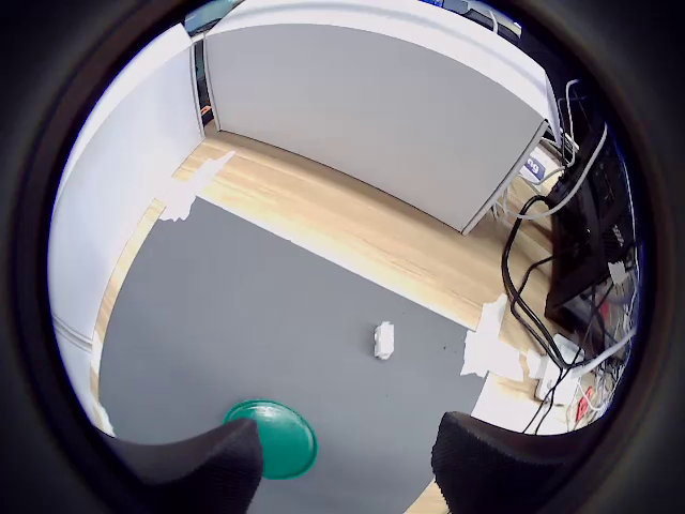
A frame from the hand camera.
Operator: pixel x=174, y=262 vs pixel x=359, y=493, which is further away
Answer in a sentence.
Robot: Checking pixel x=174, y=262 against pixel x=359, y=493, the farther from the camera turns out to be pixel x=174, y=262.
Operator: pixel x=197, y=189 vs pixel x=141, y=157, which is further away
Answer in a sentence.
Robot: Checking pixel x=197, y=189 against pixel x=141, y=157, the farther from the camera turns out to be pixel x=197, y=189.
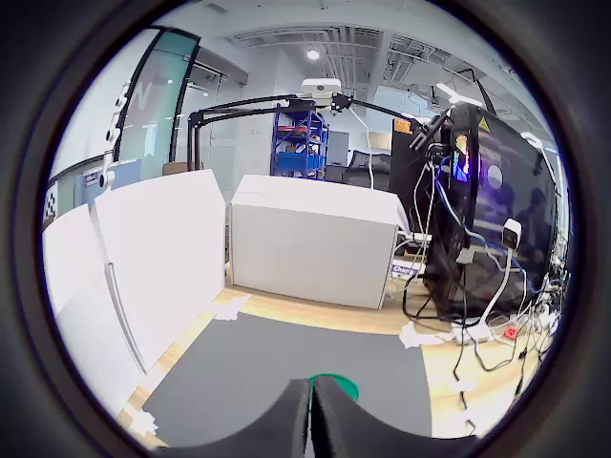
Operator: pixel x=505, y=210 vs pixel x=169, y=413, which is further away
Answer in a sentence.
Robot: Checking pixel x=505, y=210 against pixel x=169, y=413, the farther from the camera turns out to be pixel x=505, y=210.
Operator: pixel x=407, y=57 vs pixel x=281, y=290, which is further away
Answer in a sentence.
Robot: Checking pixel x=407, y=57 against pixel x=281, y=290, the farther from the camera turns out to be pixel x=407, y=57.
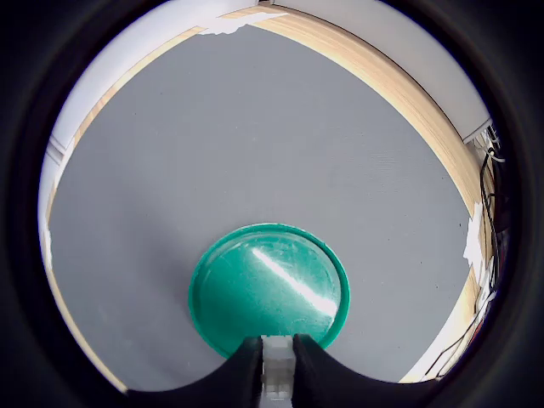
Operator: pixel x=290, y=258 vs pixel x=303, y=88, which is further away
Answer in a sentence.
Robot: Checking pixel x=290, y=258 against pixel x=303, y=88, the farther from the camera turns out to be pixel x=303, y=88.
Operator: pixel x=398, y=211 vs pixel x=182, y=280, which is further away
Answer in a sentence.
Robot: Checking pixel x=398, y=211 against pixel x=182, y=280, the farther from the camera turns out to be pixel x=398, y=211.
